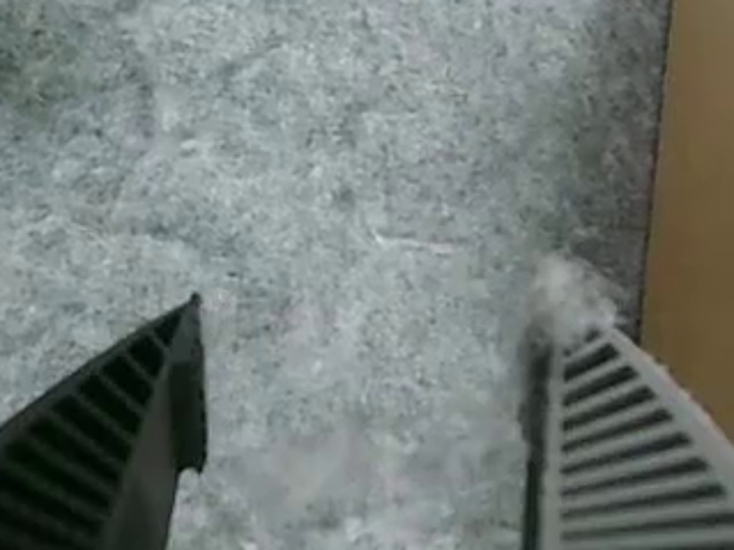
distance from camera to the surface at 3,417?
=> around 0.173 meters
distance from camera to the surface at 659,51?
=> around 0.289 meters
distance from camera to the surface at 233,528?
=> around 0.191 meters
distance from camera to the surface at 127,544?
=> around 0.100 meters
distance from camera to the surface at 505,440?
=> around 0.229 meters
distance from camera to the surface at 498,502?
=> around 0.224 meters
